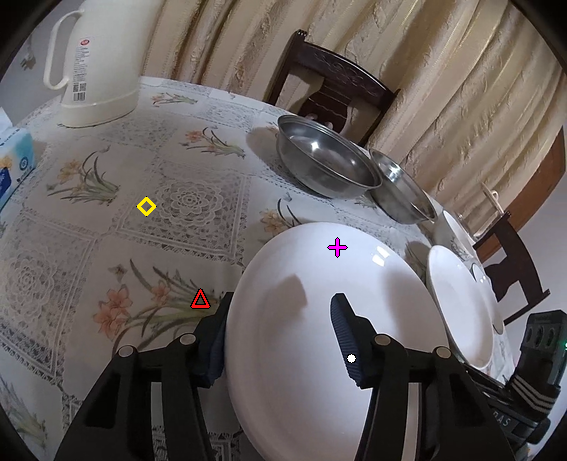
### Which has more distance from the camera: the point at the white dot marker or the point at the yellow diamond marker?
The point at the yellow diamond marker

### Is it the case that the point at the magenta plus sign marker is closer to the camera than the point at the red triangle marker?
No

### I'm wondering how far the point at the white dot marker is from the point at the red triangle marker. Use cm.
About 9.1 cm

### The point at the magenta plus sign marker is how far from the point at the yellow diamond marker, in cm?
About 15.6 cm

